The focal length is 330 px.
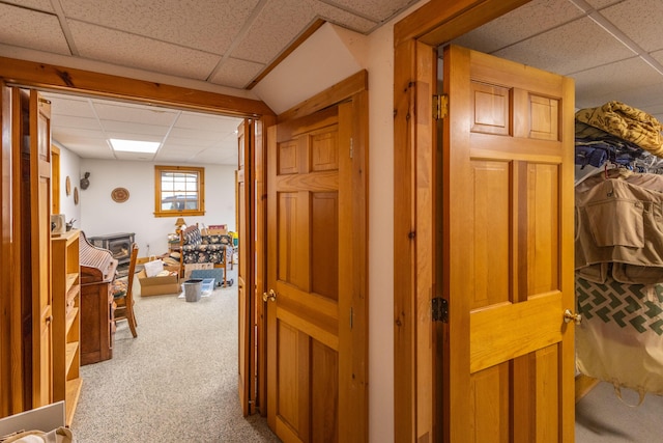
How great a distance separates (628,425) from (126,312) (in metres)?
4.49

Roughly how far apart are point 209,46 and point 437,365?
1.77 metres

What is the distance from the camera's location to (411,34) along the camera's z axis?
1210 millimetres

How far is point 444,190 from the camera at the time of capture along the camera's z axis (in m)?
1.27

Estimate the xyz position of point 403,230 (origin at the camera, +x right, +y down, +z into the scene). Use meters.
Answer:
(0.28, 0.04, 1.26)

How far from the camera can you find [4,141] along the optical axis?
1.49 meters

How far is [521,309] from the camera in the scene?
1.47 m

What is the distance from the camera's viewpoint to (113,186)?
276 inches

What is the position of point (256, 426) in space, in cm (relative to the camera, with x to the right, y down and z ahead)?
(-50, 137, 221)

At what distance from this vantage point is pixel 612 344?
202 centimetres

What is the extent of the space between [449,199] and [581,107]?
2.01 m

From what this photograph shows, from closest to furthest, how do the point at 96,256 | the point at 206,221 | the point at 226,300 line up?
the point at 96,256, the point at 226,300, the point at 206,221

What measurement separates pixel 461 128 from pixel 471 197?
278 millimetres

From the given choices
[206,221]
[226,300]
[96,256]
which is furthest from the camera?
[206,221]

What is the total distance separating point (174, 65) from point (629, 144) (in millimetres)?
2732

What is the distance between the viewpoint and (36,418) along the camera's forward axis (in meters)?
1.49

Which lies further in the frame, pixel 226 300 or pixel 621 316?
pixel 226 300

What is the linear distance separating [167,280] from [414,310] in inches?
195

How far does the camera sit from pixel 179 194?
786 cm

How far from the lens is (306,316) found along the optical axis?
1823 mm

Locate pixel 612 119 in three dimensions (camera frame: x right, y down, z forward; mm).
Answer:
(1595, -576, 1871)

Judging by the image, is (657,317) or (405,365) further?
(657,317)

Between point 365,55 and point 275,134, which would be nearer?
point 365,55
